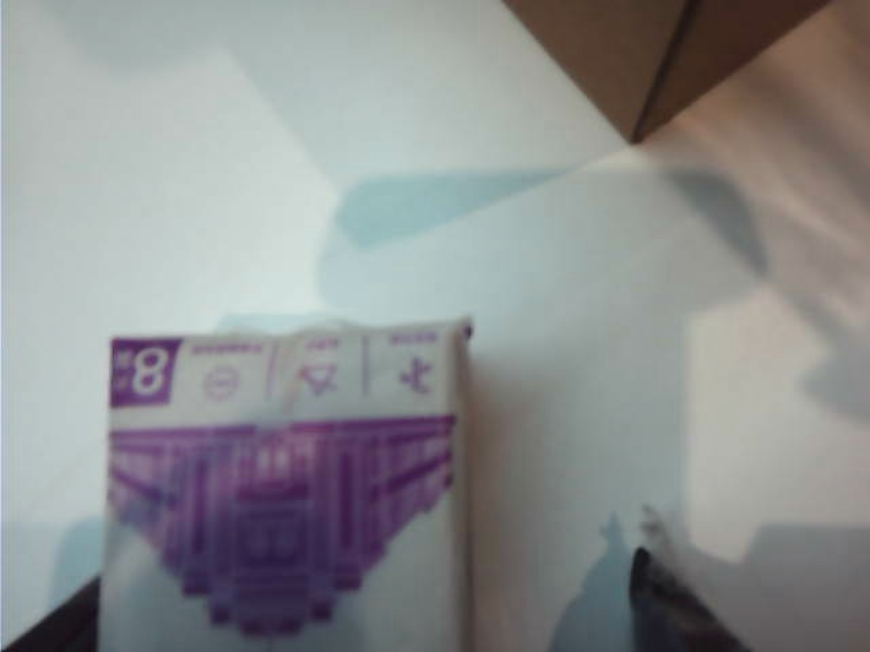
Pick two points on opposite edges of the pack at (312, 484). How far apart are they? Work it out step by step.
True span: about 4.7 cm
Edges: (108, 484), (465, 484)
Apparent span = 465 - 108 = 357 px
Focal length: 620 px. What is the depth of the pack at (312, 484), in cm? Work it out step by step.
Distance = focal length * true span / apparent span = 620 * 4.7 / 357 = 8.2 cm
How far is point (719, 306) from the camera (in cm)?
11.6
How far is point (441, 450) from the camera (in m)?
0.08
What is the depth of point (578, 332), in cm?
11.7
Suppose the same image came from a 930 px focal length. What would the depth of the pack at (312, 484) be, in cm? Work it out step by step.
Distance = focal length * true span / apparent span = 930 * 4.7 / 357 = 12.2 cm
